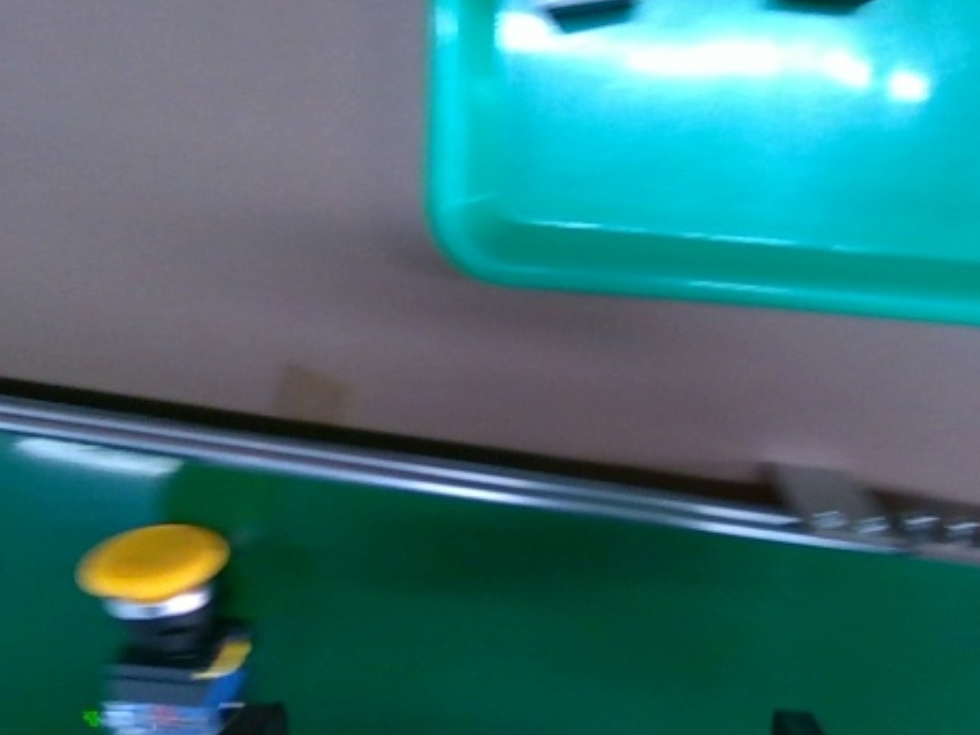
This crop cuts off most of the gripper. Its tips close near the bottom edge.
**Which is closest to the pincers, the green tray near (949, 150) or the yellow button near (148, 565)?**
the yellow button

